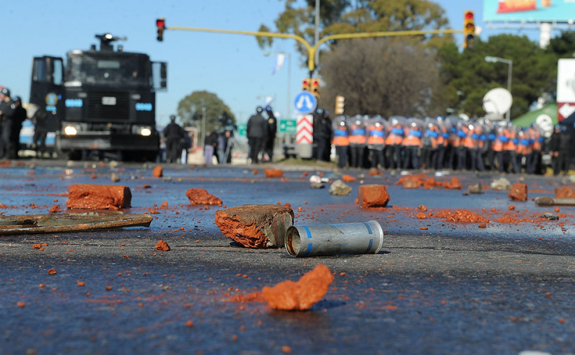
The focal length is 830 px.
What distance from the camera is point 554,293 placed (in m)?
4.21

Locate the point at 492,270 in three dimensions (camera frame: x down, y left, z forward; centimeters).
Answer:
(55, -122, 495)

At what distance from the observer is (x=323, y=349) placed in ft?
9.65

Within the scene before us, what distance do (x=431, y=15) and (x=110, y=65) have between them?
136 ft

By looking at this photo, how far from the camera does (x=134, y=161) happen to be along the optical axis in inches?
1065

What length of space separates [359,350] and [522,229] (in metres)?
5.05

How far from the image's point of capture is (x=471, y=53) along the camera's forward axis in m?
79.2

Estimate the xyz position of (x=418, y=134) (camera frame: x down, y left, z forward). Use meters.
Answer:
(-1.47, -4.49, 28.58)

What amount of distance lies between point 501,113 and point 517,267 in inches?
1478

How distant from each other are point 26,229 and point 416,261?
3010mm

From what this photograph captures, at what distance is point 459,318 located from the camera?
3.54 m

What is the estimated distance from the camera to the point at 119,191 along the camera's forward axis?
28.9 feet

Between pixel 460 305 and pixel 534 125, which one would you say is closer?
pixel 460 305

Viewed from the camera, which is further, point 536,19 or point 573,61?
point 536,19

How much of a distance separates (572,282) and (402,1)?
2282 inches

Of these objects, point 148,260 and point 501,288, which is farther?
point 148,260

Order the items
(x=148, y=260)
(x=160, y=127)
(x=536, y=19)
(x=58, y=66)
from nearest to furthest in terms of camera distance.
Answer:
(x=148, y=260)
(x=58, y=66)
(x=160, y=127)
(x=536, y=19)

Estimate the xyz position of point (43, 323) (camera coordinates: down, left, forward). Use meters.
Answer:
(0.58, 0.97, 3.31)

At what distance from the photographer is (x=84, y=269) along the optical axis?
4691 millimetres

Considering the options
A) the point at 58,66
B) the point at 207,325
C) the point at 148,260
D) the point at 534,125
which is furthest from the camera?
the point at 534,125

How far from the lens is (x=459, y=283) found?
4457 millimetres

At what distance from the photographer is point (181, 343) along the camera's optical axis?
3000 millimetres

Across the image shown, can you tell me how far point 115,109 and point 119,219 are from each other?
61.0 ft
